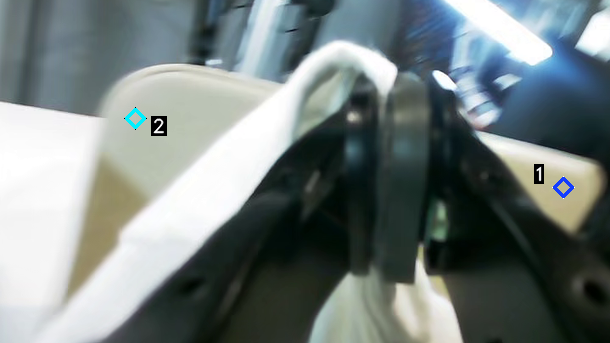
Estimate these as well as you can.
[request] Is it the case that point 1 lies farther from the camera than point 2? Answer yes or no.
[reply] Yes.
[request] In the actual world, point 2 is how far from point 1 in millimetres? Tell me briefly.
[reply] Just about 568 mm.
